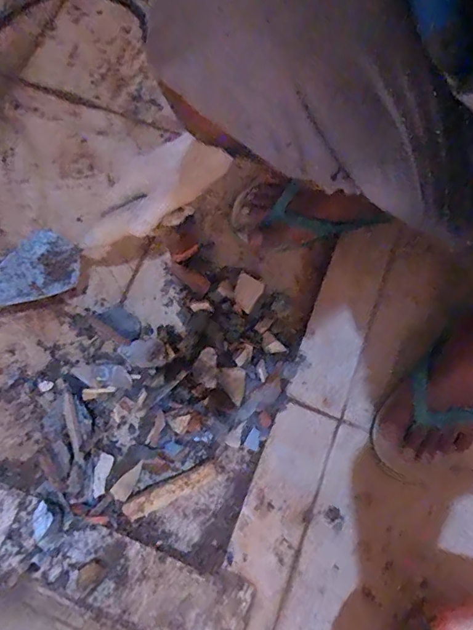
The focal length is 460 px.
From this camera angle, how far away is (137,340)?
61.3cm

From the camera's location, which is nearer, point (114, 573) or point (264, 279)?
point (114, 573)

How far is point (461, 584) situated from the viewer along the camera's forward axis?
535 millimetres

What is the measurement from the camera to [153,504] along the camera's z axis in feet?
1.82

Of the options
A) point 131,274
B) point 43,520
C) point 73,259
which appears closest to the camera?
point 43,520

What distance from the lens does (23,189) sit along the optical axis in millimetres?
693

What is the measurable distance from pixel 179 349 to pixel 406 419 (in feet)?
1.00

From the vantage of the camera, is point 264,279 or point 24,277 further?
point 264,279

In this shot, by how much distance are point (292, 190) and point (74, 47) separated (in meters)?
0.49

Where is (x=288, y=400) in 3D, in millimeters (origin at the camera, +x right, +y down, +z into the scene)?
(68, 113, 599)

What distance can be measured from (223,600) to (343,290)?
41.8 centimetres

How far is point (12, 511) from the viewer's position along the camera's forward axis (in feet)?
1.81

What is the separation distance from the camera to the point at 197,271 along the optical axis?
2.123ft

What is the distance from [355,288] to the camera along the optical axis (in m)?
0.65

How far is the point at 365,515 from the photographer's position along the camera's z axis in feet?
1.83

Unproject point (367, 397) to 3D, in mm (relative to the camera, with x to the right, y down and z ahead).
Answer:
(172, 108, 598)

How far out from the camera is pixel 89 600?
1.728 feet

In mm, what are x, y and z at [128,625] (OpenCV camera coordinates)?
(-123, 355, 522)

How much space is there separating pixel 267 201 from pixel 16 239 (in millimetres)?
368

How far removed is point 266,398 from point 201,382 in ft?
0.29

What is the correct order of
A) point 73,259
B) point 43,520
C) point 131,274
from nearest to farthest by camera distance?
1. point 43,520
2. point 73,259
3. point 131,274

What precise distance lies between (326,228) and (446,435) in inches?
12.47

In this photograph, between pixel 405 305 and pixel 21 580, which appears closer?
pixel 21 580
